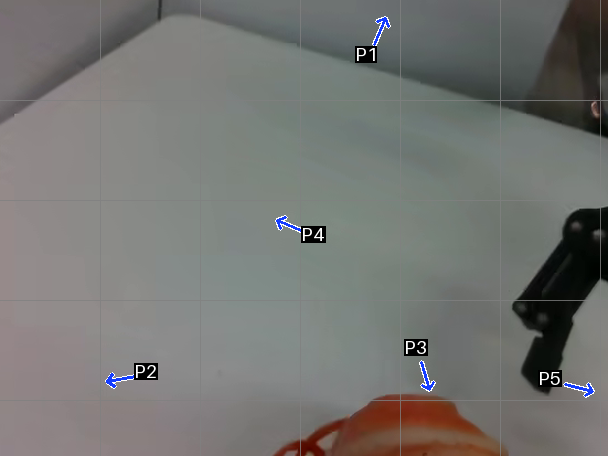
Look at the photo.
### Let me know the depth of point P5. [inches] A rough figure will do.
15 inches.

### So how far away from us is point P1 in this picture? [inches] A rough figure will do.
26 inches.

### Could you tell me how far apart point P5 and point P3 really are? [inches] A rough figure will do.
4 inches.

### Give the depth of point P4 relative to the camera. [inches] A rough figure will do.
17 inches.

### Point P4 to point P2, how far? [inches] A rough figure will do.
7 inches.

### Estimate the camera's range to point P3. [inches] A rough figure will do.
14 inches.

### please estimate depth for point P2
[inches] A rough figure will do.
12 inches.

